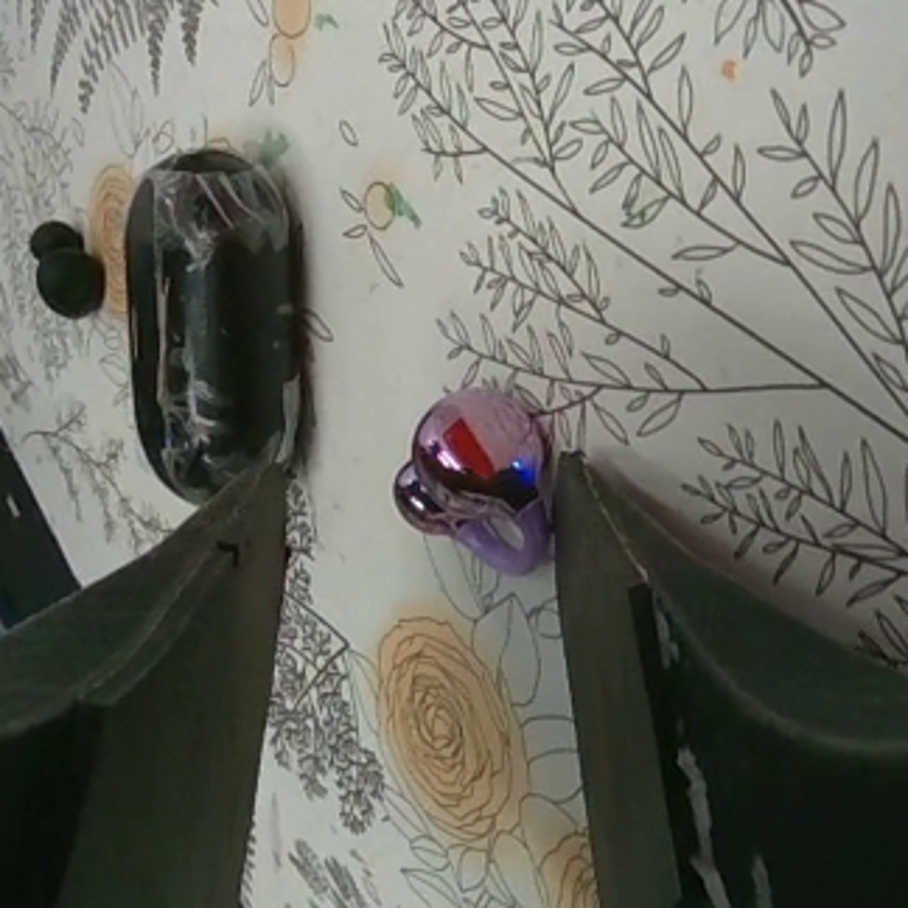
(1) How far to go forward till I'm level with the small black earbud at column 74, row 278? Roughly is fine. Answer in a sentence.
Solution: Ignoring sideways offset, the small black earbud at column 74, row 278 is ahead of the fingertips along the approach axis by 0.11 metres.
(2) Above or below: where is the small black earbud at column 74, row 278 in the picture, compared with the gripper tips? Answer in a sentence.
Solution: The small black earbud at column 74, row 278 appears above the gripper tips in the picture.
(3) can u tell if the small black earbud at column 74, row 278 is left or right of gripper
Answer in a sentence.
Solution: To grasp the small black earbud at column 74, row 278, the jaws have to slide left.
